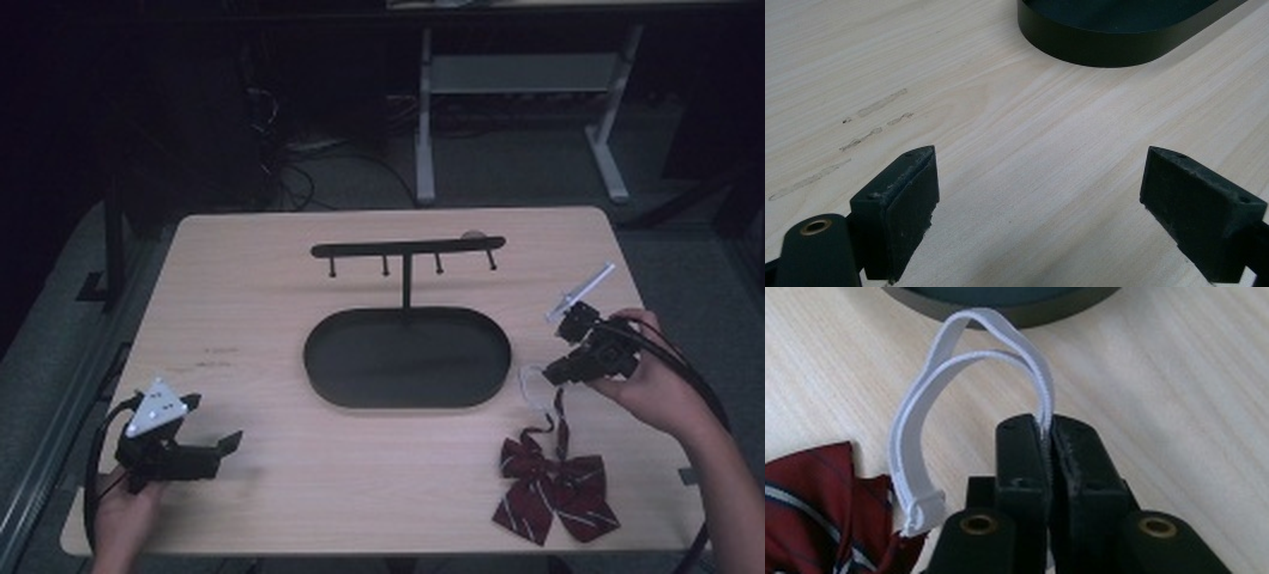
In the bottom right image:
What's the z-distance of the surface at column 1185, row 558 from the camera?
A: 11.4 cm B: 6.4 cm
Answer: B: 6.4 cm
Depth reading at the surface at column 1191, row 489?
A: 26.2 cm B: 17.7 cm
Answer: B: 17.7 cm
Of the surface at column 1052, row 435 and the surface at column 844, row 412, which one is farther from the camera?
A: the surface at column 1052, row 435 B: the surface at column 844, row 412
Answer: B: the surface at column 844, row 412
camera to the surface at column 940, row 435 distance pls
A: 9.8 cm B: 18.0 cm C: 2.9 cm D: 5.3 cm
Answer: B: 18.0 cm
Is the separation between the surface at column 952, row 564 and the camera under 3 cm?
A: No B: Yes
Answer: A: No
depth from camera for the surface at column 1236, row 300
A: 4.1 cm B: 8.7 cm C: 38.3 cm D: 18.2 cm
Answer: D: 18.2 cm
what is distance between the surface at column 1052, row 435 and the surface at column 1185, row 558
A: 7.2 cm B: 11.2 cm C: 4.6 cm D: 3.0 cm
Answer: C: 4.6 cm
